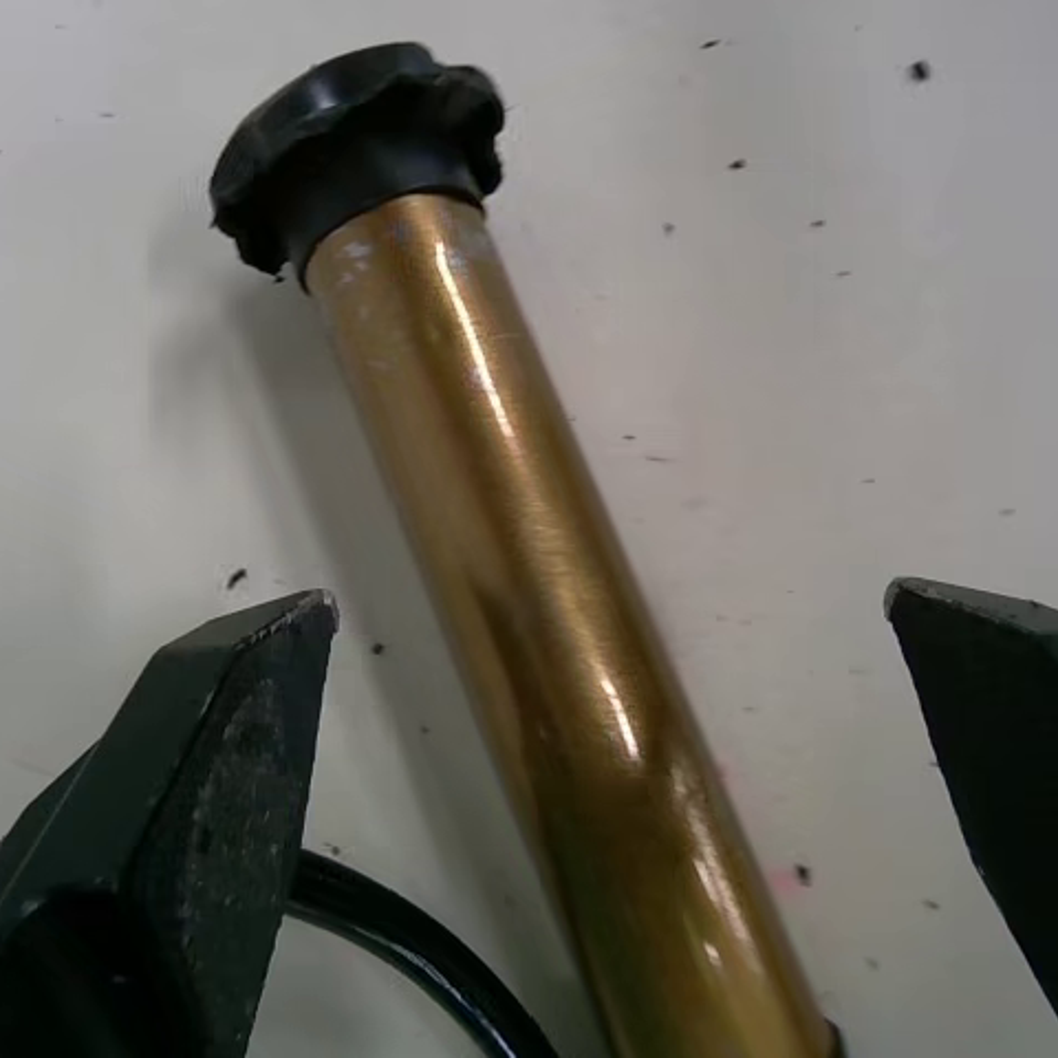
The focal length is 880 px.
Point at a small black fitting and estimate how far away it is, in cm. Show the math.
Position in the image: (378, 126)
Opposite edges: (214, 217), (494, 91)
Span in the image = √((494 - 214)² + (217 - 91)²) = 307 px
Physical span ≈ 4.6 cm
Distance = focal length × physical span / span in the image = 880 × 4.6 / 307 = 13.2 cm
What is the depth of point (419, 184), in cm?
12.6
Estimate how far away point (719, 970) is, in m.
0.110
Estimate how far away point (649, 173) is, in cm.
15.5
